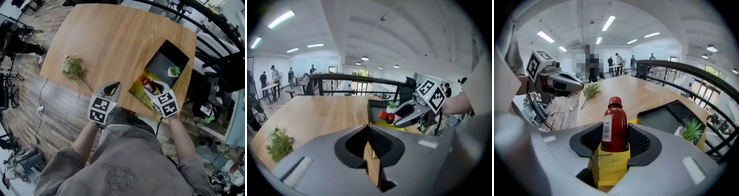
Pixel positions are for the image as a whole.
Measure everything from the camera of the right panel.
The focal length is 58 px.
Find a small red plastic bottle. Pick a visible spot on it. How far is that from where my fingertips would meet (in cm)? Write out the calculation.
Where the fingertips would meet: pixel (611, 123), depth: about 10.7 cm
Small red plastic bottle: pixel (615, 124), depth: about 8.8 cm
Forward = object depth - fingertip depth = 8.8 - 10.7 = -1.9 cm
Right of the fingertips: about 0.7 cm
Down from the fingertips: about -0.8 cm
Distance = sqrt(forward^2 + right^2 + down^2) = sqrt((-1.9)^2 + 0.7^2 + (-0.8)^2) = 2.2 cm
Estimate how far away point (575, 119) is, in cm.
117.5
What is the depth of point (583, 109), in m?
0.374
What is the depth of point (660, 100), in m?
0.362
